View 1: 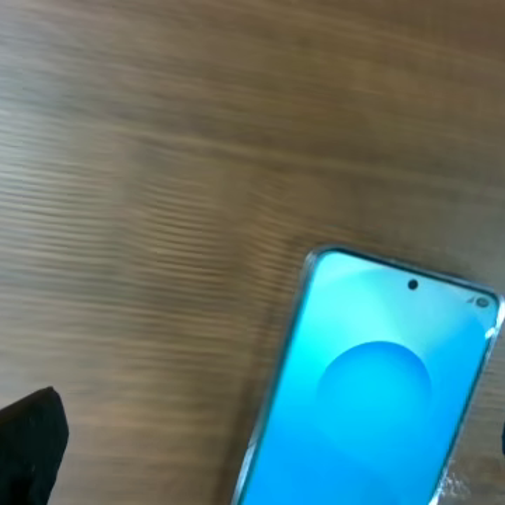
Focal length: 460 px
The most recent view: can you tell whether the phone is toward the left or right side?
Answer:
right
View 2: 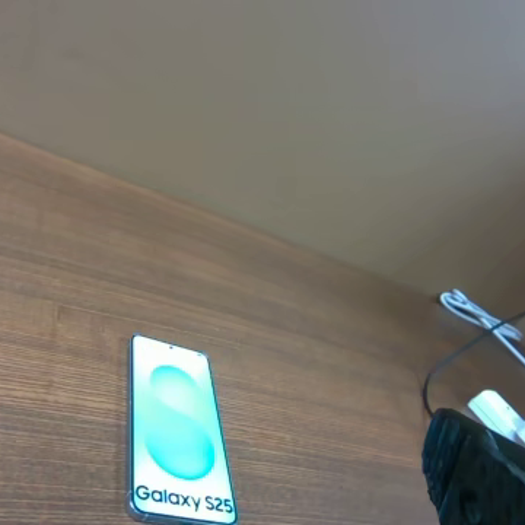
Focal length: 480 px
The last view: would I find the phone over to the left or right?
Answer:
left
